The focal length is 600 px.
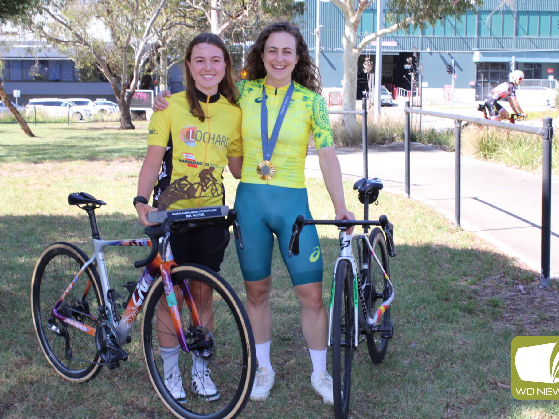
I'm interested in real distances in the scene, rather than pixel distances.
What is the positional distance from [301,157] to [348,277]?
72 centimetres

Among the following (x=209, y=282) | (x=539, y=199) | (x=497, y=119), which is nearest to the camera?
(x=209, y=282)

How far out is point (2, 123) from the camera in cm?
3323

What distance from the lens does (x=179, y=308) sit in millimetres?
3106

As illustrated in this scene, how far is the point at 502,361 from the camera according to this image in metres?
3.83

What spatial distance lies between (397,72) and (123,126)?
4348 centimetres

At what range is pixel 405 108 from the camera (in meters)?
8.68

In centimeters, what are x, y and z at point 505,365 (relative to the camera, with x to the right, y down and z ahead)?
(143, 99, 377)

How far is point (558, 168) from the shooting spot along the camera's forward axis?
34.8 feet

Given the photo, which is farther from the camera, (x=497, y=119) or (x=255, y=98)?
(x=497, y=119)

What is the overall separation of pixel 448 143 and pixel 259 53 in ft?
41.6

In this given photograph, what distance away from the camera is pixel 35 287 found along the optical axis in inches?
151

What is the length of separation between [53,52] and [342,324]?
58501 millimetres

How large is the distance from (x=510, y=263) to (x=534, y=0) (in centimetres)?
6300

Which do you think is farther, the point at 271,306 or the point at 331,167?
the point at 271,306

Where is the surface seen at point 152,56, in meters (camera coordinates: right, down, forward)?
(-7.77, -9.37, 36.57)

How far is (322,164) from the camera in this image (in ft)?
11.0

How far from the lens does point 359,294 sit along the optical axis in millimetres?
3351

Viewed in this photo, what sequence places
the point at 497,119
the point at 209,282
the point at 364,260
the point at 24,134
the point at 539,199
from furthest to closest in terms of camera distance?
the point at 24,134
the point at 497,119
the point at 539,199
the point at 364,260
the point at 209,282

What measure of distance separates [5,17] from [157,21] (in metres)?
13.1

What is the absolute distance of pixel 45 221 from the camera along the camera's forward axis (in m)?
7.80

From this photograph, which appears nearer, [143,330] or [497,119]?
[143,330]

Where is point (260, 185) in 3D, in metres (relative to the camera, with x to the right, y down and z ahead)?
(-0.10, -0.13, 3.25)
